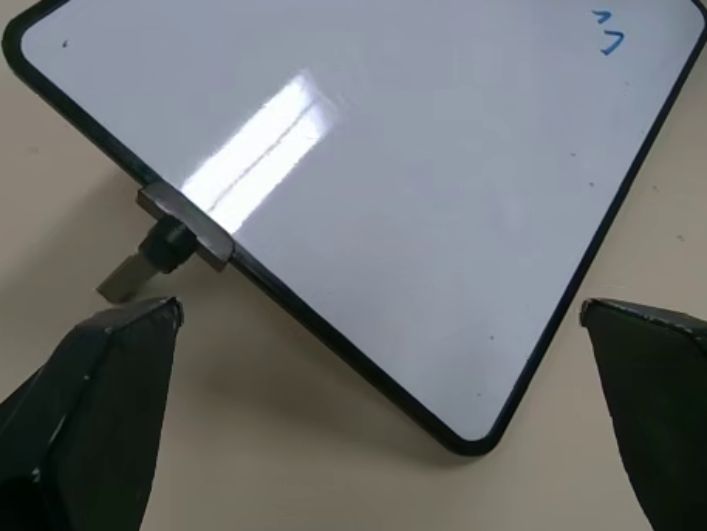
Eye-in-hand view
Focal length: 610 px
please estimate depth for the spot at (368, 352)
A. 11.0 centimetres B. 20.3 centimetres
B.
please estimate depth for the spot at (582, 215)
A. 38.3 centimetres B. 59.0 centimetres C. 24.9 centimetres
C.
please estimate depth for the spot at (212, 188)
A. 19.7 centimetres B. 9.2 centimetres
A.
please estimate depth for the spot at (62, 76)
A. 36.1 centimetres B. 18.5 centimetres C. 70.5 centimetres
B.
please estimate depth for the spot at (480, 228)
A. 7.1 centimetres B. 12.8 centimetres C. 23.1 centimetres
C.
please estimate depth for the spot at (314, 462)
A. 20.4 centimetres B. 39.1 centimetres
A.
